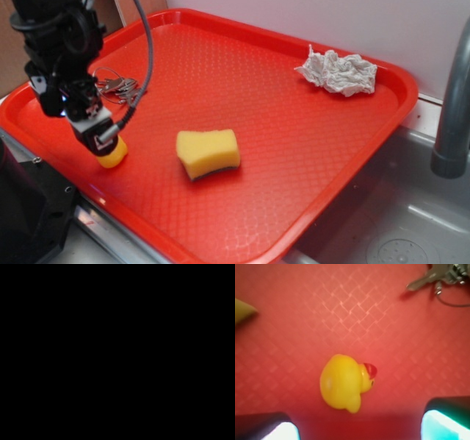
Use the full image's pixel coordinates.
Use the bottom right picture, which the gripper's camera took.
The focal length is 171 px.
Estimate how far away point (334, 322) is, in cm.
11.1
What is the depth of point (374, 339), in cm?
11.4
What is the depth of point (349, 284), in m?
0.111
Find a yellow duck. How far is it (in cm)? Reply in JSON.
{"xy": [342, 388], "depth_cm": 9.2}
